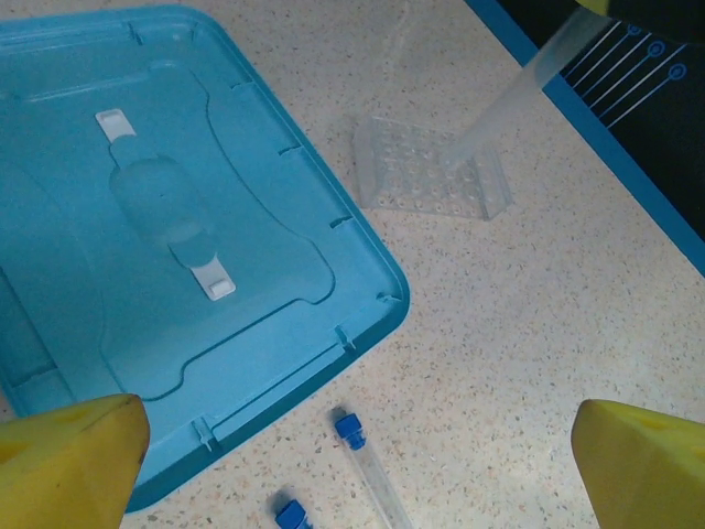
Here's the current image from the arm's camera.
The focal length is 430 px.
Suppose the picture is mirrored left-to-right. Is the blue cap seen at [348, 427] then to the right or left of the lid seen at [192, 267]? left
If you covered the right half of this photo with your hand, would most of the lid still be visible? yes
